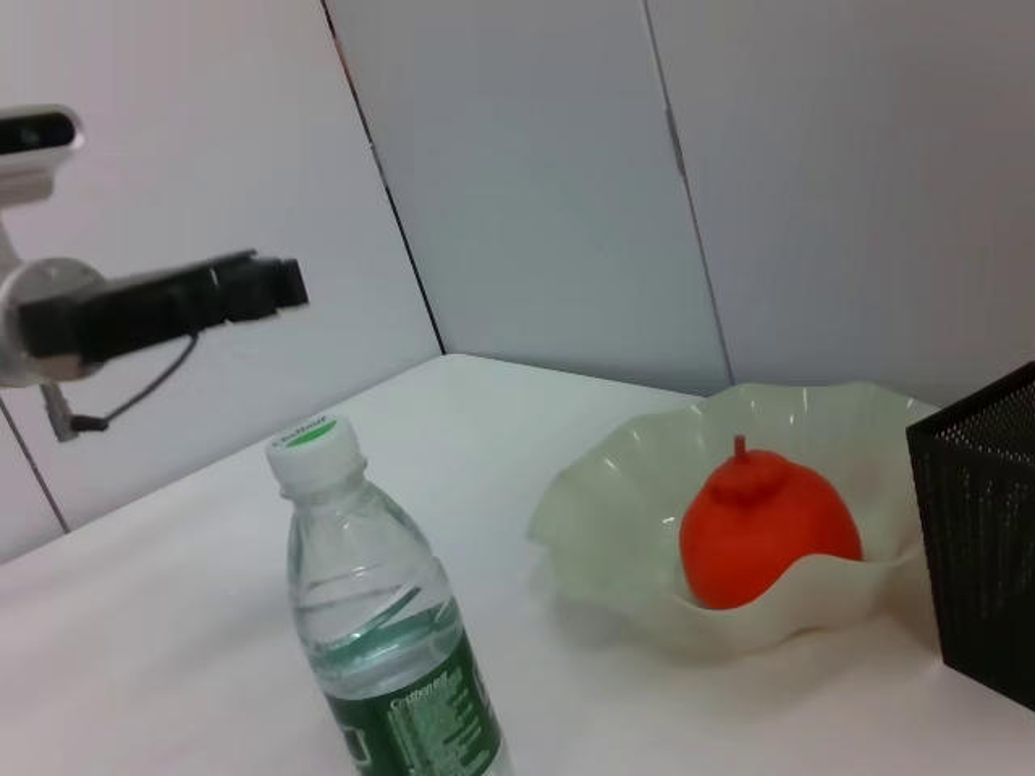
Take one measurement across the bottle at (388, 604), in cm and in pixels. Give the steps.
Physical size ≈ 5.9 cm
Endpoints: (298, 636), (449, 584)
Size in pixels = √((449 − 298)² + (636 − 584)²) = 160 px
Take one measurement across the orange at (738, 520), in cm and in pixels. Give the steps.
Physical size ≈ 7.8 cm
Endpoints: (679, 543), (832, 485)
Size in pixels = √((832 − 679)² + (543 − 485)²) = 164 px
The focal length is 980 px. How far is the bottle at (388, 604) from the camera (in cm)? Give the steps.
Depth = focal length × physical size ÷ size in pixels = 980 × 5.9 ÷ 160 = 36.1 cm
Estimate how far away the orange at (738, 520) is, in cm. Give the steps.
Depth = focal length × physical size ÷ size in pixels = 980 × 7.8 ÷ 164 = 46.6 cm
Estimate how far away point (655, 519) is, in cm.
56.1
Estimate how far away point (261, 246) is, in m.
0.928
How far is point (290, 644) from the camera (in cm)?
58.2
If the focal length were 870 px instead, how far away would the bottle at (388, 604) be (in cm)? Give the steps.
Depth = focal length × physical size ÷ size in pixels = 870 × 5.9 ÷ 160 = 32.1 cm
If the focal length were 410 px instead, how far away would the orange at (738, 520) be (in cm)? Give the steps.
Depth = focal length × physical size ÷ size in pixels = 410 × 7.8 ÷ 164 = 19.5 cm
